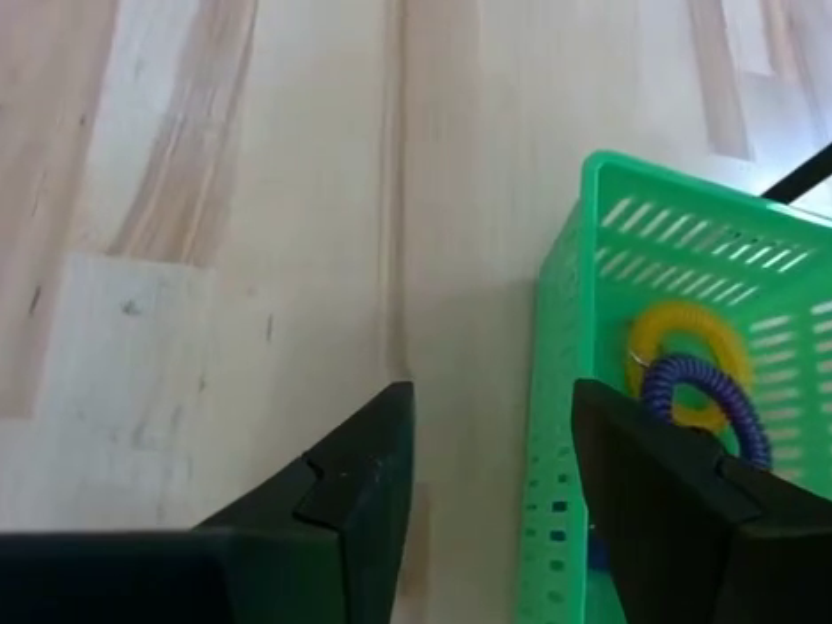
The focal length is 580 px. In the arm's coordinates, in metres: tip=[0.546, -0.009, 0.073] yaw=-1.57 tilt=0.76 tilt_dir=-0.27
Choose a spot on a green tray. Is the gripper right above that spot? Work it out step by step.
Green tray: at (669, 238)
Going straight down, the gripper lands at: (424, 466)
Gap right in the picture ~ 0.075 m
Gap up in the picture ~ 0.072 m
Picture right, in the arm's axes = (cos(yaw), sin(yaw)) = (cos(-1.57), sin(-1.57)) = (0.001, -1.000)
Picture up, in the arm's axes = (-sin(yaw), cos(yaw)) = (1.000, 0.001)
Move = gap right * picture right + gap up * picture up = 0.075 * (0.001, -1.000) + 0.072 * (1.000, 0.001) = (0.072, -0.075) m
Target = tip + move = (0.546, -0.009) + (0.072, -0.075) = (0.618, -0.084) m
Distance to move = sqrt(0.072**2 + (-0.075)**2) = 0.104 m
Lined up (within 0.02 m)? 0.104 >= 0.02, so no
